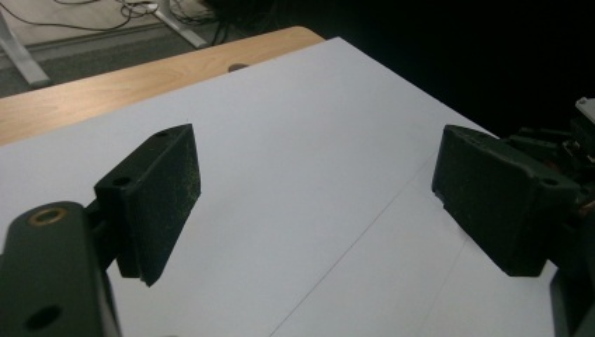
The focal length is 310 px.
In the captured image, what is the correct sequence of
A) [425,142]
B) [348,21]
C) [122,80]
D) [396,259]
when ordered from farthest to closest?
[348,21], [425,142], [122,80], [396,259]

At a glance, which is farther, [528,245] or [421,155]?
[421,155]

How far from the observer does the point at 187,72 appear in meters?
0.48

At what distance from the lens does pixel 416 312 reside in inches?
11.08

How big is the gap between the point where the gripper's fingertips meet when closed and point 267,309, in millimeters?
189

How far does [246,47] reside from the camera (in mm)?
577

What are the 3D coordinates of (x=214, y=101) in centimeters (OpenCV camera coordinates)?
(-11.3, -9.0, 41.1)

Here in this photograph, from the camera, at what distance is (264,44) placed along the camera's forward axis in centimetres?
60.1

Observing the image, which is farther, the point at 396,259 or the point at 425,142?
the point at 425,142

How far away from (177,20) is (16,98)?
1817 mm

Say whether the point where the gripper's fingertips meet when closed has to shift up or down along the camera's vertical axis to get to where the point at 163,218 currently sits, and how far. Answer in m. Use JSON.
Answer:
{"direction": "down", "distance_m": 0.018}

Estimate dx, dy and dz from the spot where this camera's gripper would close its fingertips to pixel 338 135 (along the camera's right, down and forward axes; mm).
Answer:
(54, -42, 321)

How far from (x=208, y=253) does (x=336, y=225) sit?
0.435 feet

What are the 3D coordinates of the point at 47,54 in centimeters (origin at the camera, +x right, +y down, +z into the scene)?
(-121.4, -55.6, 146.5)

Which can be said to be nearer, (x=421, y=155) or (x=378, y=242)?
(x=378, y=242)

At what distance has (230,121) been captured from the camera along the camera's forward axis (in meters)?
0.39

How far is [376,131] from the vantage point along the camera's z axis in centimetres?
45.9

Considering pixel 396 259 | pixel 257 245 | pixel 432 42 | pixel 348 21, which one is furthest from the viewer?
pixel 348 21

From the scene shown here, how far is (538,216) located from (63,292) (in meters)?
0.10

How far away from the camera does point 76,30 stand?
1649mm

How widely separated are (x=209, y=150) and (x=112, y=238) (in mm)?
288

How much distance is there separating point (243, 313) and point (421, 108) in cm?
45.5

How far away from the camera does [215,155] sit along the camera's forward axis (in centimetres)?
34.8

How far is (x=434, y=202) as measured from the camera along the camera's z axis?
0.39 meters

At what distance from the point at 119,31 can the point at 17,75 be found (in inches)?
23.94

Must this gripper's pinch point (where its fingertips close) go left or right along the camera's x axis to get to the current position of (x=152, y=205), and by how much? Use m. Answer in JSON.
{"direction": "left", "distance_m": 0.040}

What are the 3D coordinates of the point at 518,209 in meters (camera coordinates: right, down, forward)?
(0.054, 0.010, 0.073)
